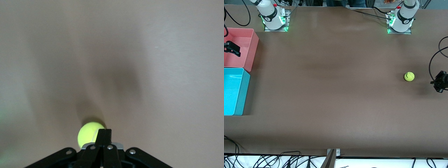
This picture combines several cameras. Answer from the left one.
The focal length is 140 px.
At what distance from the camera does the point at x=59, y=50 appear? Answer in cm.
30.8
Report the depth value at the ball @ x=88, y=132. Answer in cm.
28.4
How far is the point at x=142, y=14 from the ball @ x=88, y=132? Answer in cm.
25.8
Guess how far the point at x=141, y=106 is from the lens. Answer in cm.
29.1
